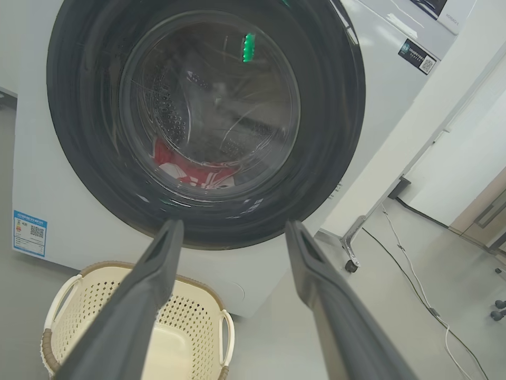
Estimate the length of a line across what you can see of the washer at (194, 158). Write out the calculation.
Real size ~ 62.7 cm
Endpoints: (13, 158), (371, 158)
Size in pixels = 371 - 13 = 358 px
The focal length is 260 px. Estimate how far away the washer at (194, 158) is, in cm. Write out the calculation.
Depth = focal length * real size / size in pixels = 260 * 62.7 / 358 = 45.5 cm
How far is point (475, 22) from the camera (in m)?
0.778
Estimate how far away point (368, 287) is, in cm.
117.1
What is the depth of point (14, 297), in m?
0.490
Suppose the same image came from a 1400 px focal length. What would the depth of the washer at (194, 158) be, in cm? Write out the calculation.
Depth = focal length * real size / size in pixels = 1400 * 62.7 / 358 = 245.2 cm
